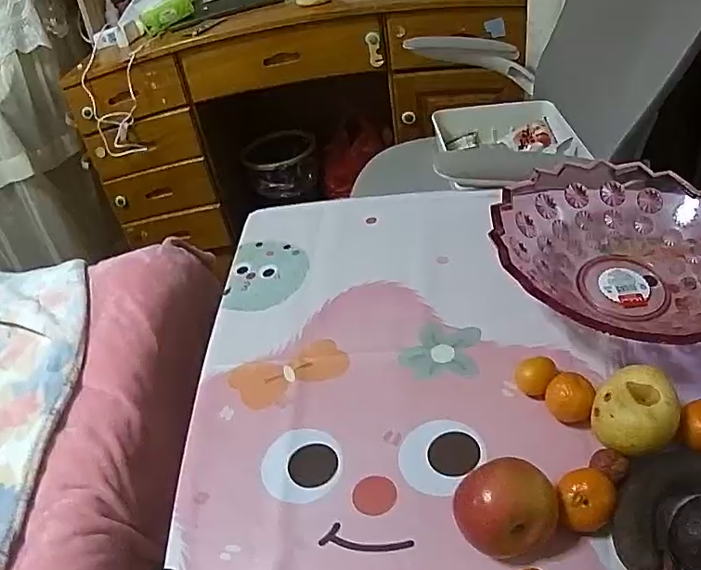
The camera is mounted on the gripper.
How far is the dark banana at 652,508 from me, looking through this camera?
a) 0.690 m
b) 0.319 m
b
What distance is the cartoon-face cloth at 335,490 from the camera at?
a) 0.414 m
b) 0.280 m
a
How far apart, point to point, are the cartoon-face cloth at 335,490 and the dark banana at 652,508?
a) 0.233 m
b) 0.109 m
a
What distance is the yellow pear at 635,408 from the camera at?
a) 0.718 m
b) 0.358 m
b
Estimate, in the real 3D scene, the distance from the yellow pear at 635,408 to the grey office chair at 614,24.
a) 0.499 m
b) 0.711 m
b
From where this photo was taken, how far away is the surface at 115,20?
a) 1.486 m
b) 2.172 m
a
